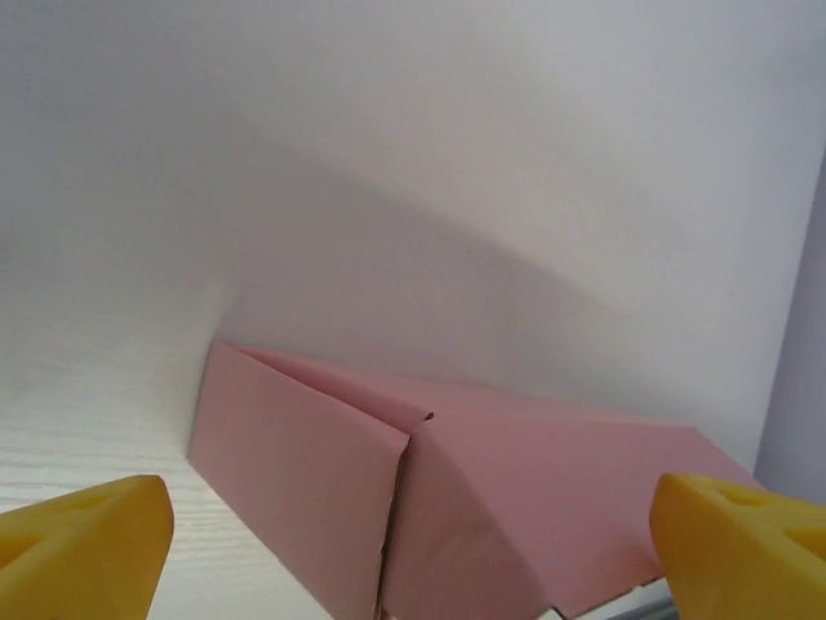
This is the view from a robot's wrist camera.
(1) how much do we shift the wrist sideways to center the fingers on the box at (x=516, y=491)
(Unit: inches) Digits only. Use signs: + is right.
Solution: +0.7
